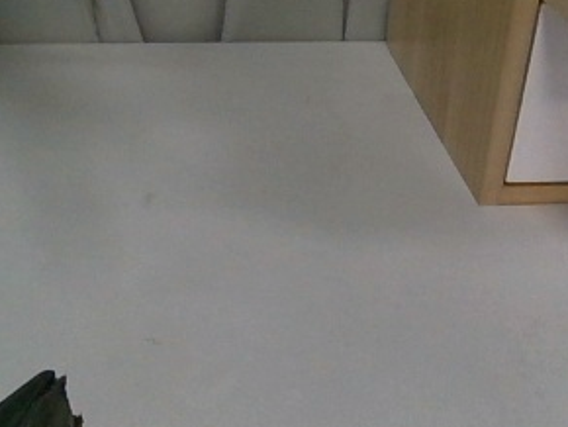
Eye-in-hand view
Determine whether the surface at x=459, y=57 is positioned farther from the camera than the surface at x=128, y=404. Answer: Yep.
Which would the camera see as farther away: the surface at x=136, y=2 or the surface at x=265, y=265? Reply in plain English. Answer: The surface at x=136, y=2 is farther.
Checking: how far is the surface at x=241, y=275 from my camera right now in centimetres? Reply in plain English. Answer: 38.5 cm.
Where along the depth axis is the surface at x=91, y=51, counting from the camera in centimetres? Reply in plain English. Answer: 66.9 cm from the camera.
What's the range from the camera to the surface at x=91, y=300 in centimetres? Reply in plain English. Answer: I'd say 36.5 cm.
